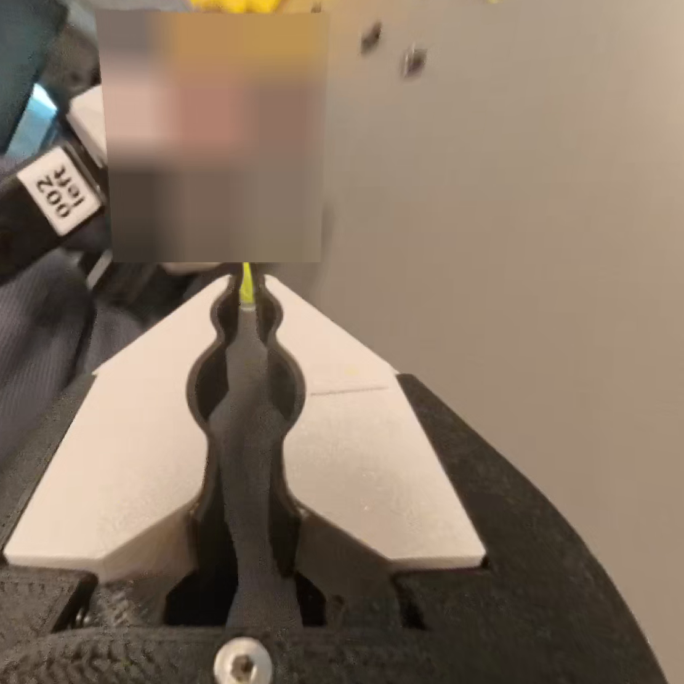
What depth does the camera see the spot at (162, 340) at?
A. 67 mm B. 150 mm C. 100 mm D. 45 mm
C
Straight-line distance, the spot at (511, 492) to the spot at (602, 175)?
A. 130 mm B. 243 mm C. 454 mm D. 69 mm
A
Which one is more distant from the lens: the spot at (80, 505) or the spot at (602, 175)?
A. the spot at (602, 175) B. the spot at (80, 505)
A
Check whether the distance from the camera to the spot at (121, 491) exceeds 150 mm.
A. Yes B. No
B
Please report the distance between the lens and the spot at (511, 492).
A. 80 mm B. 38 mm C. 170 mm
A
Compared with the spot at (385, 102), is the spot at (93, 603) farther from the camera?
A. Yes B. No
B
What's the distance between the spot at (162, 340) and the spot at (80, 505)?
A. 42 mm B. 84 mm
A
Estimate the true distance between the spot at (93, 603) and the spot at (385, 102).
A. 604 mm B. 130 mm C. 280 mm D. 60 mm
C
